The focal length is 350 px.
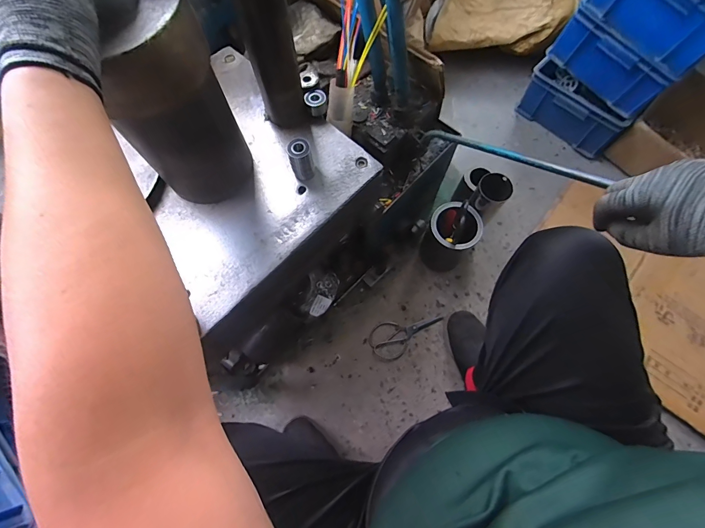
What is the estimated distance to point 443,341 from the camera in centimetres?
91.0

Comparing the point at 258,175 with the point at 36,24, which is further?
the point at 258,175

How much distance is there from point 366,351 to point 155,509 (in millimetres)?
748

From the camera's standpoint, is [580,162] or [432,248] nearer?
[432,248]

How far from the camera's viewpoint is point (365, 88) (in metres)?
0.711

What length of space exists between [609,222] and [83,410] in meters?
0.475

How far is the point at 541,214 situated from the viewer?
3.335ft

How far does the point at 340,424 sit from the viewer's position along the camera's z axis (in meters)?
0.843

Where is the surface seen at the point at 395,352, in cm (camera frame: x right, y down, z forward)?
(11.0, 22.7, 89.5)

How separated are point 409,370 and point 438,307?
0.606ft

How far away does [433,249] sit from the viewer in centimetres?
96.4

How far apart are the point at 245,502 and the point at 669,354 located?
1099 mm

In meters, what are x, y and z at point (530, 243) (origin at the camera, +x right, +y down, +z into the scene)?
(0.250, -0.029, 0.490)

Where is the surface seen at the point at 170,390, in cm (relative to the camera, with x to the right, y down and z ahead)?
(-10.0, 7.0, 19.3)

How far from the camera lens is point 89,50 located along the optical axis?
0.839ft

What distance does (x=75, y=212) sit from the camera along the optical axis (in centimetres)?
19.8

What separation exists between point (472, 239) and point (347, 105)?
1.340 feet

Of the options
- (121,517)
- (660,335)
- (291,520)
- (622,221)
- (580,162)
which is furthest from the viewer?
(580,162)

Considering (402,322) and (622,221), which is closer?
(622,221)

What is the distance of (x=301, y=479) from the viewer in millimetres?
444

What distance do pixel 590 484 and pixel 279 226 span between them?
450 mm

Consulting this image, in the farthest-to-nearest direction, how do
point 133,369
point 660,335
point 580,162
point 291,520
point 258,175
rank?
1. point 580,162
2. point 660,335
3. point 258,175
4. point 291,520
5. point 133,369

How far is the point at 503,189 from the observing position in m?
0.777
